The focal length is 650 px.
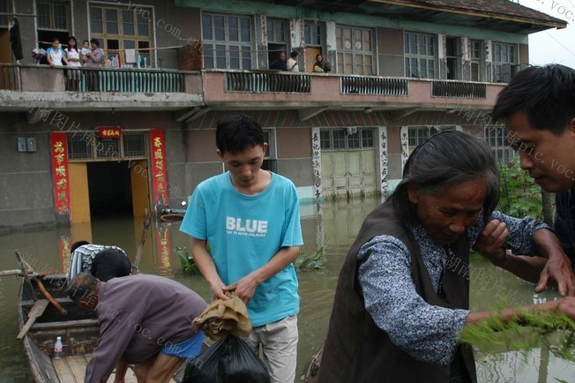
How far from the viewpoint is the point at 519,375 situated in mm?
5594

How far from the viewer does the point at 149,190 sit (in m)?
16.8

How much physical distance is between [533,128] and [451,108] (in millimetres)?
20543

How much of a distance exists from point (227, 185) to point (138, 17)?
14375 millimetres

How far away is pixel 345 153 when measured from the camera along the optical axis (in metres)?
20.7

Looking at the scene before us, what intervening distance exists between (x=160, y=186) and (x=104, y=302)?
512 inches

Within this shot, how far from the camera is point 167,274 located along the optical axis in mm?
10678

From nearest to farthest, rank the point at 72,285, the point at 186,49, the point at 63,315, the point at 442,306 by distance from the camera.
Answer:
1. the point at 442,306
2. the point at 72,285
3. the point at 63,315
4. the point at 186,49

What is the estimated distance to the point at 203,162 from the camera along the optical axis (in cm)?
1754

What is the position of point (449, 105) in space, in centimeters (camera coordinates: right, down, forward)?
(543, -289, 2140)

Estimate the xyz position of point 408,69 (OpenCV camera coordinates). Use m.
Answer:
(4.20, -4.23, 22.21)

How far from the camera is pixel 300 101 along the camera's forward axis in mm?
18081

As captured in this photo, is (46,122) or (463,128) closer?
(46,122)

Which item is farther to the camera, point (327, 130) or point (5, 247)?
point (327, 130)

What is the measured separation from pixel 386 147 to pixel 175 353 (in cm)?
1798

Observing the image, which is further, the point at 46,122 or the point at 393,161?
the point at 393,161

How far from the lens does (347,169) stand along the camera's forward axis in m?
20.8

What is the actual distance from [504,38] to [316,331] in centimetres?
2045

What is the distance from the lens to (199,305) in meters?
4.24

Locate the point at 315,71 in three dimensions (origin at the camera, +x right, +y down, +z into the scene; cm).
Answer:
(83, -355, 1917)

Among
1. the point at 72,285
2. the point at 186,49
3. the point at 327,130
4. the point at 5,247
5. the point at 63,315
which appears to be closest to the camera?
the point at 72,285

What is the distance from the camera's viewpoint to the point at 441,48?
74.8 feet

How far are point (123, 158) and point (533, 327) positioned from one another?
15.6m
